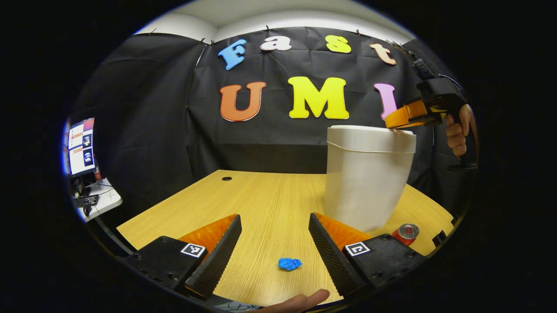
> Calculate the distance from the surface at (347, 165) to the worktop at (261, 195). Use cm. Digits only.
32.9
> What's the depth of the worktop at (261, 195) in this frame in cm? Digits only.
46.9
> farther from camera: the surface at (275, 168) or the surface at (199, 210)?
surface at (275, 168)
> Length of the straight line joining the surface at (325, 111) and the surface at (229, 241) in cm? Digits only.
74.6
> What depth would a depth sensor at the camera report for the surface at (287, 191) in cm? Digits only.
50.3
